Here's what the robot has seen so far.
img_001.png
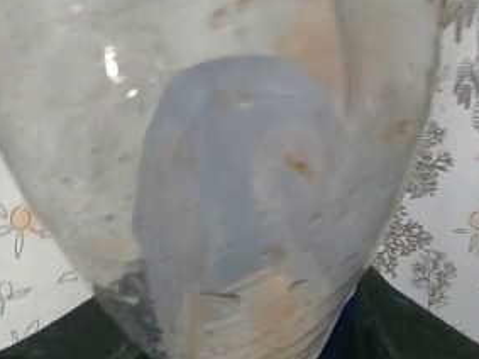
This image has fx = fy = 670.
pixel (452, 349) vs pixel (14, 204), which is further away Pixel (14, 204)
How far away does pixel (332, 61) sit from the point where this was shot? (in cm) 6.6 centimeters
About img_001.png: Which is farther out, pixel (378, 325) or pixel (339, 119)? Pixel (378, 325)
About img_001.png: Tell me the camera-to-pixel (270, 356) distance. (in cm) 7.9 centimeters
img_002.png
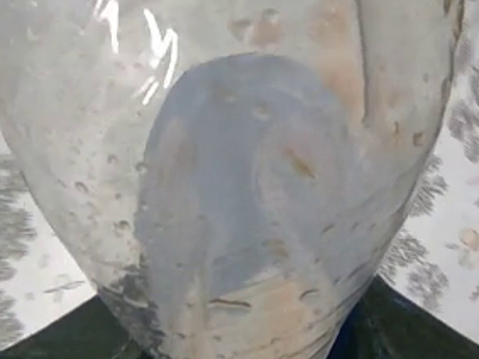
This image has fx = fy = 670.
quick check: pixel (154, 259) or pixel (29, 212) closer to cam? Pixel (154, 259)
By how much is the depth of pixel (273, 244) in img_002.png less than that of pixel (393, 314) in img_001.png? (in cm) 2.2 centimeters
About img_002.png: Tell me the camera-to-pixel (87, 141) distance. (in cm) 6.7 centimeters
